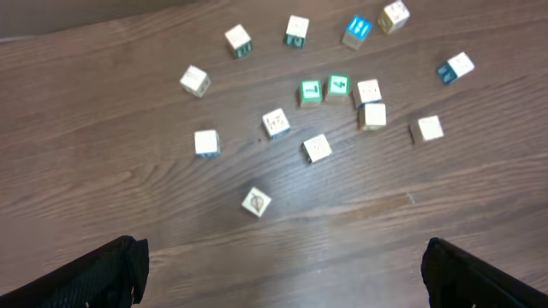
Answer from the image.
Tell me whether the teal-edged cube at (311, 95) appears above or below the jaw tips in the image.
above
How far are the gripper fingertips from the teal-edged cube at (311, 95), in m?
0.33 m
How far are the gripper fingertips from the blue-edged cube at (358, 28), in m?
0.42 m
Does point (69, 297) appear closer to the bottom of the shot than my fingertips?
yes
